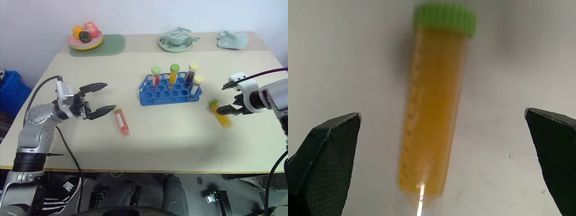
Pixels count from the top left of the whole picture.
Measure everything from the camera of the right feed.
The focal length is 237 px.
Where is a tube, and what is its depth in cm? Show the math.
Position in the image: (434, 117)
Endpoints: (406, 112), (455, 116)
Apparent size = √((455 − 406)² + (116 − 112)²) = 49 px
Real size ≈ 2.9 cm
Depth = focal length × real size ÷ apparent size = 237 × 2.9 ÷ 49 = 14.0 cm
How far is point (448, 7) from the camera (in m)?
0.123
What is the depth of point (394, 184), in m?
0.153
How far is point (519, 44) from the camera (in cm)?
13.9
